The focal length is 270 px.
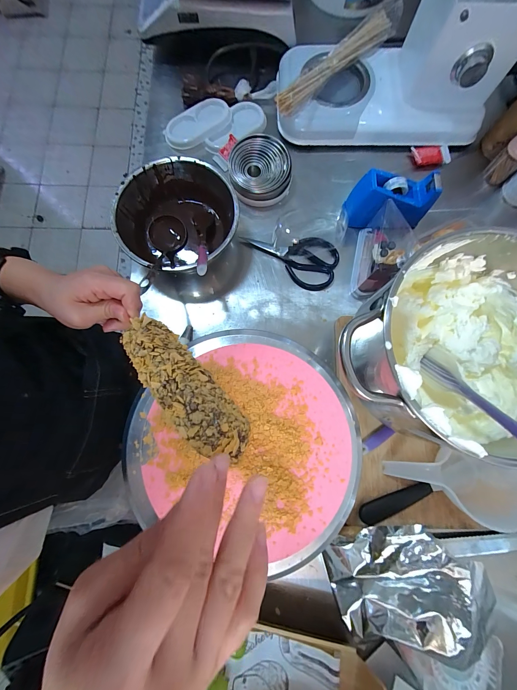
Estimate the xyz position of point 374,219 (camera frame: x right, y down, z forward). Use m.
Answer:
(0.215, -0.232, 0.495)

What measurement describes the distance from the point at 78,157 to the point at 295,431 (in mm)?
1780

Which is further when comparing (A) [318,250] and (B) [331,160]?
(B) [331,160]

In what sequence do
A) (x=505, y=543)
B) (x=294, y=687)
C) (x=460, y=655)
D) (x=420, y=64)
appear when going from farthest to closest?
(x=420, y=64) → (x=505, y=543) → (x=294, y=687) → (x=460, y=655)

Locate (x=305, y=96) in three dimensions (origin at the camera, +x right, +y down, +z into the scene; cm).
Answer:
(8.6, -46.0, 49.6)

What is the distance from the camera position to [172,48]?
1.870 ft

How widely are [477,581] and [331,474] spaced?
21.3cm

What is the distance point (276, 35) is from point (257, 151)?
27.7 cm

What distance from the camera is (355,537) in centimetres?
38.6

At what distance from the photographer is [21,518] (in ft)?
0.737

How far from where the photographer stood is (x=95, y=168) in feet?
4.549

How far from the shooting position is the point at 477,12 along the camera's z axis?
40.2 cm

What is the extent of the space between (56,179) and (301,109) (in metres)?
1.462

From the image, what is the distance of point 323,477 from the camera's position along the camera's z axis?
32.7 centimetres

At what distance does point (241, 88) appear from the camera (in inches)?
21.40

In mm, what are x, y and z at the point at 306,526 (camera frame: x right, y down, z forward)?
(56, 214, 316)

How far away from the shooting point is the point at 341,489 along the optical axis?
1.060 ft

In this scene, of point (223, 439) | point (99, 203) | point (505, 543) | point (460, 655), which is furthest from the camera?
point (99, 203)

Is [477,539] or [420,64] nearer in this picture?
[477,539]

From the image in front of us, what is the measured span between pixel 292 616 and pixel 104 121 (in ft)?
6.752

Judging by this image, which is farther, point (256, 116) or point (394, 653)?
point (256, 116)

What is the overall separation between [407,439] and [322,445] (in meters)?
0.204

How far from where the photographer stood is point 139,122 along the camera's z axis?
55.22 inches
